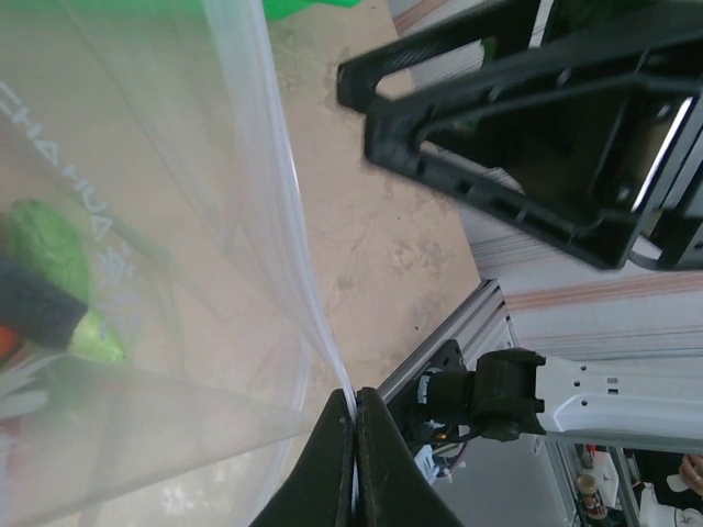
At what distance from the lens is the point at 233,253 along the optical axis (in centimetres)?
36.7

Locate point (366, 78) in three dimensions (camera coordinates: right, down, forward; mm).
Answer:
(6, -60, 140)

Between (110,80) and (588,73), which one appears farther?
(110,80)

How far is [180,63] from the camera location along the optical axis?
1.165ft

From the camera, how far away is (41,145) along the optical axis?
0.279 m

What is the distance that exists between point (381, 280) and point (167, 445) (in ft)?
0.964

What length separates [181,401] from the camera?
1.046ft

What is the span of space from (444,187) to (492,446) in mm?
617

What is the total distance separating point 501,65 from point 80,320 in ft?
0.938

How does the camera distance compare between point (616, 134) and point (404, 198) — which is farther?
point (404, 198)

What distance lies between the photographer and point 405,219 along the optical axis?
0.584 meters

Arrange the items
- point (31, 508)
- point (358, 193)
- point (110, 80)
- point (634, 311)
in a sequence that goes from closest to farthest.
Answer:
point (31, 508) → point (110, 80) → point (358, 193) → point (634, 311)

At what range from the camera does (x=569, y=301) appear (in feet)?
2.323

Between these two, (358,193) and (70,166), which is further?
(358,193)

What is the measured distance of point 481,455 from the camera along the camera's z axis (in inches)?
24.07

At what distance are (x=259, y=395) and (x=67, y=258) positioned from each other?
0.598 ft

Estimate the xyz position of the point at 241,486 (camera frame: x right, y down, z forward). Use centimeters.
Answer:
(-8.4, 17.8, 33.5)

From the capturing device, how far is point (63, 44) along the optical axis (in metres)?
0.298

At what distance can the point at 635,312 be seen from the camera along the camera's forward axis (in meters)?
0.656

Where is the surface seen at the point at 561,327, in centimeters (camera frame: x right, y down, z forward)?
(36.8, 11.5, 73.0)

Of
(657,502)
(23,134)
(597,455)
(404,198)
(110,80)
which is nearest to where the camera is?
(23,134)

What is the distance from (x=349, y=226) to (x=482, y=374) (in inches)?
8.63

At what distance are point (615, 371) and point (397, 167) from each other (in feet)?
1.296
